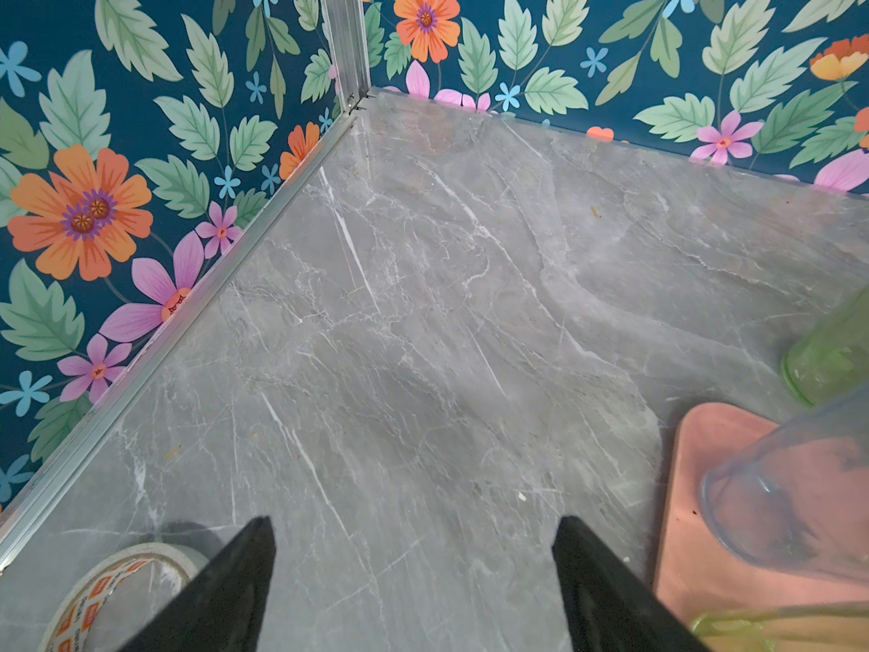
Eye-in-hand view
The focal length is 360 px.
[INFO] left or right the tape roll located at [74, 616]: Left
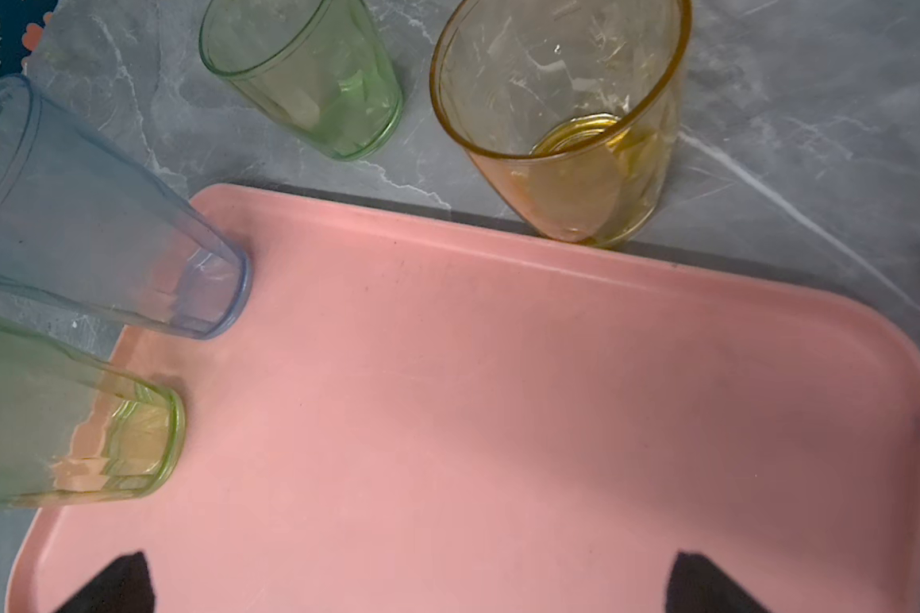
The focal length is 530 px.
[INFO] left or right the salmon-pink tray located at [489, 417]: Right
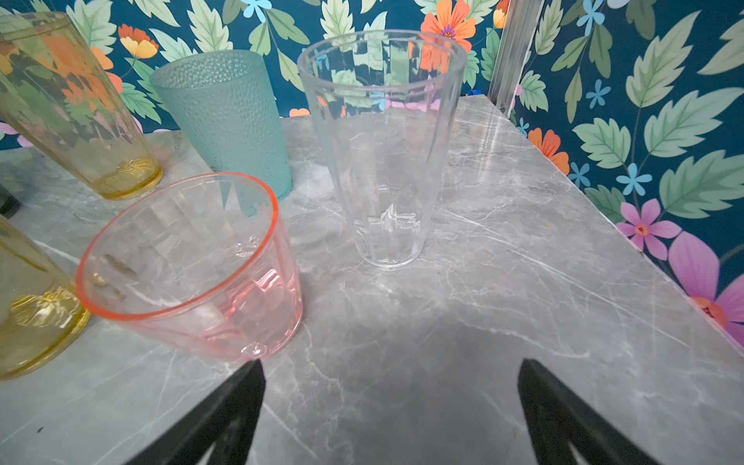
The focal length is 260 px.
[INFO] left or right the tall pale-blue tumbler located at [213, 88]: Left
